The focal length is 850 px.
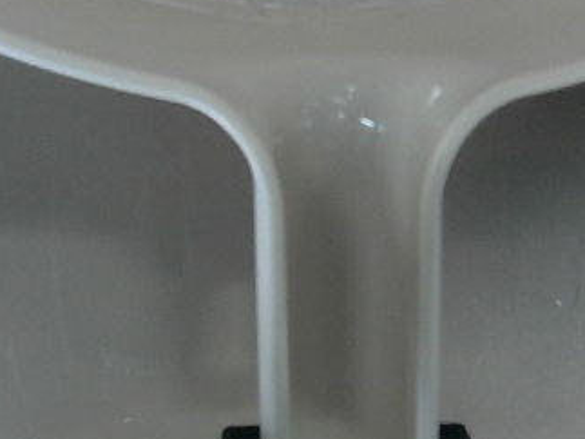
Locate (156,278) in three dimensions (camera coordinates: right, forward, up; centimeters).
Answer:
(-3.5, 21.9, -1.5)

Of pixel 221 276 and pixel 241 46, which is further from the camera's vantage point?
pixel 221 276

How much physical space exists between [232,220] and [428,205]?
0.086 m

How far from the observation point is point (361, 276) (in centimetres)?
14.8

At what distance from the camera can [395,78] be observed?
14.4 cm

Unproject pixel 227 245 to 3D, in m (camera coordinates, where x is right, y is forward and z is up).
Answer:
(-0.017, 0.217, -0.007)

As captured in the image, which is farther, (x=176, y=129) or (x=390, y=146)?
(x=176, y=129)

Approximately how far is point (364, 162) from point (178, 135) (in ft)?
0.240

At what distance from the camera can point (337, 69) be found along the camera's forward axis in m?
0.147

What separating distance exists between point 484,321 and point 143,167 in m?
0.099

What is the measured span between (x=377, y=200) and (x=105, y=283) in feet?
0.322

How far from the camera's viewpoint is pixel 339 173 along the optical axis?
147 mm

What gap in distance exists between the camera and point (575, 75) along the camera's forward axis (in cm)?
13.1

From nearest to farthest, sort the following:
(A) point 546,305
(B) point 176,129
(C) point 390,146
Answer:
(C) point 390,146
(B) point 176,129
(A) point 546,305

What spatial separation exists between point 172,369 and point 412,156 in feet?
0.373

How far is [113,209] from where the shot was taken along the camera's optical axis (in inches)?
8.34

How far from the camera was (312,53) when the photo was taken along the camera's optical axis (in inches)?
5.93

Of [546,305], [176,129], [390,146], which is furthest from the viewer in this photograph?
[546,305]

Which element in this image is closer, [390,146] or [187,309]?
[390,146]

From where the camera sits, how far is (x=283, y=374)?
0.464 feet

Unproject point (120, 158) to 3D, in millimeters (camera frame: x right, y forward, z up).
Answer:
(-42, 207, 15)

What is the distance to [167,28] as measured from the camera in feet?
0.535

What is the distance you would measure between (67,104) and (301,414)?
0.322 ft
